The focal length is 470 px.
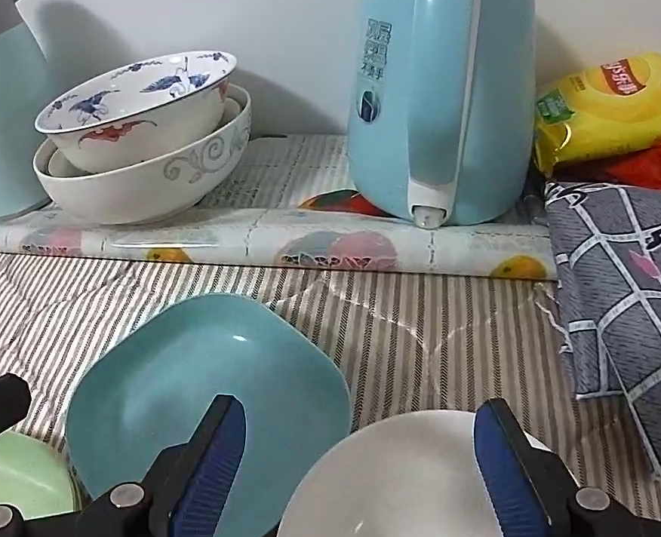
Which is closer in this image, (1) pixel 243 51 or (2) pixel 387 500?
(2) pixel 387 500

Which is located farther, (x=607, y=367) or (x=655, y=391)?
(x=607, y=367)

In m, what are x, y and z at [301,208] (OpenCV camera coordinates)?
(-0.023, -0.048, 0.369)

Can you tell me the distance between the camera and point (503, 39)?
24.8 centimetres

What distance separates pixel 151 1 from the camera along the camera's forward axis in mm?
379

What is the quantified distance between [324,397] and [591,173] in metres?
0.280

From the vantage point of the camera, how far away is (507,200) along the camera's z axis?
1.069ft

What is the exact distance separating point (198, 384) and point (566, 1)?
43.0 cm

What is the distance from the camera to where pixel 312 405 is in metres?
0.234

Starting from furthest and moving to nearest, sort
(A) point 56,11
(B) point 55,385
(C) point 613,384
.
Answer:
(A) point 56,11, (B) point 55,385, (C) point 613,384

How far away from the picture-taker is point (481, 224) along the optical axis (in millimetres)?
326

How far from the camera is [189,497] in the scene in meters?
0.076

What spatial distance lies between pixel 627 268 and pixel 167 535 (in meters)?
0.248

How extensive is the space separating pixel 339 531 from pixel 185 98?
0.910 ft

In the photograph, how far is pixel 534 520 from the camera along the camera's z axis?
68mm

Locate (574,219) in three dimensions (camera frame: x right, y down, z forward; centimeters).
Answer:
(14.4, -3.1, 24.7)

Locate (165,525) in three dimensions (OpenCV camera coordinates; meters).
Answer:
(-0.029, 0.044, 0.068)

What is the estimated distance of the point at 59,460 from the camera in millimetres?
196

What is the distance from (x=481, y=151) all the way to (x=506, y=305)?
0.103m

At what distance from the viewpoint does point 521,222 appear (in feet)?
1.049

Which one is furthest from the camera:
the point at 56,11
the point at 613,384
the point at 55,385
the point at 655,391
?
the point at 56,11

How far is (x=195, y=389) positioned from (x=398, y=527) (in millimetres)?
138

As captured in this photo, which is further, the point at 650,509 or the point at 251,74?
the point at 251,74
